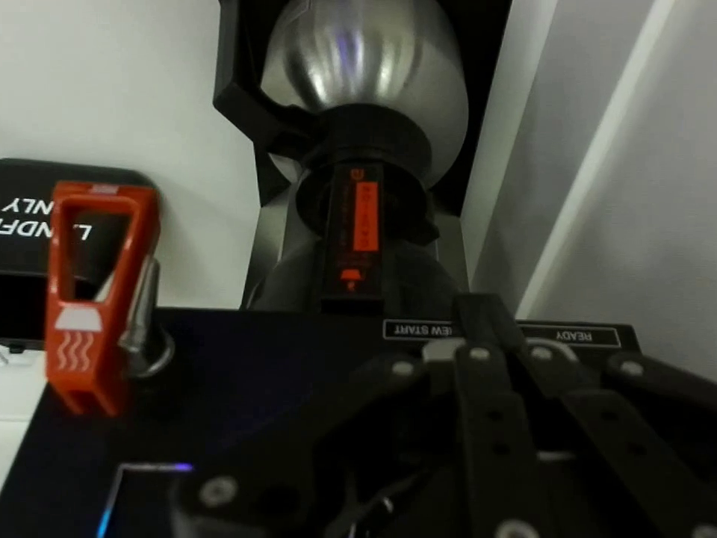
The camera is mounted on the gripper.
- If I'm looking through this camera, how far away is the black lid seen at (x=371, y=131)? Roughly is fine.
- Around 362 mm
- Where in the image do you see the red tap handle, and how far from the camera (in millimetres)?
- (x=70, y=351), 149 mm
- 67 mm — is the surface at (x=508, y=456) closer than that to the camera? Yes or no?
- No
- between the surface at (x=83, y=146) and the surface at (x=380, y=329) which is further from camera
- The surface at (x=83, y=146)
